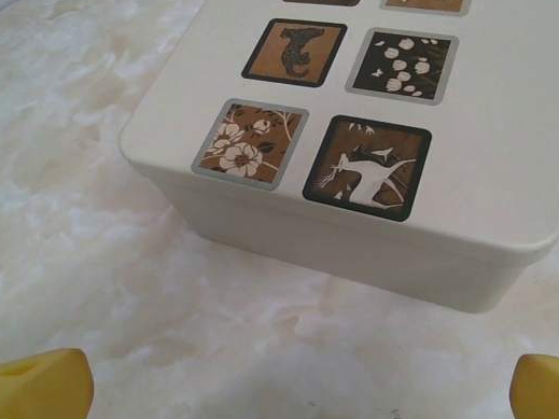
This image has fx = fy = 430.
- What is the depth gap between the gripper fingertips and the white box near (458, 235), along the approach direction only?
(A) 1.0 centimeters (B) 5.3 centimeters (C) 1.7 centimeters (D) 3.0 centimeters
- (B)
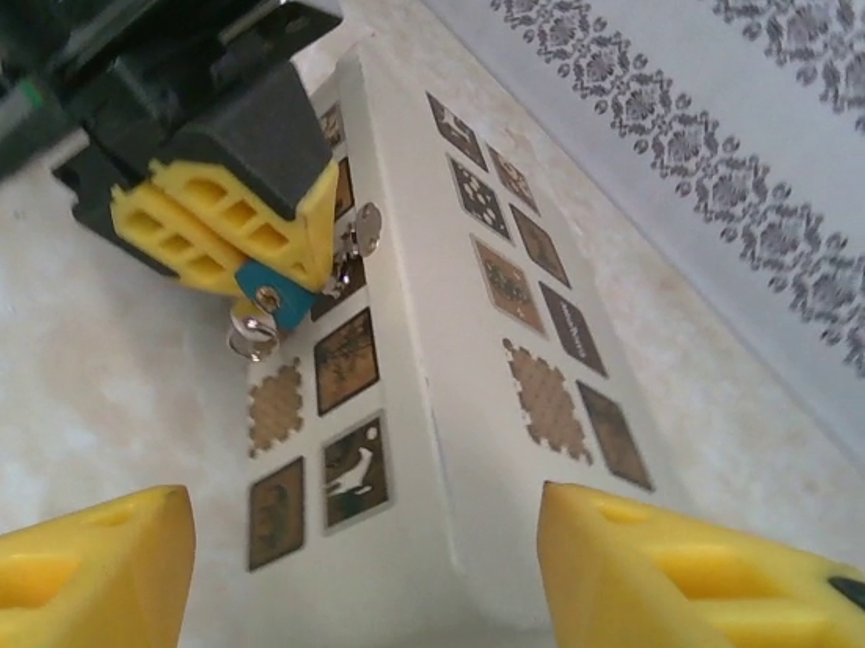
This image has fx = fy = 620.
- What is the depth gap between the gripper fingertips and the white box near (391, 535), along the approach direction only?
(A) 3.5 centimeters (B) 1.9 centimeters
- (A)
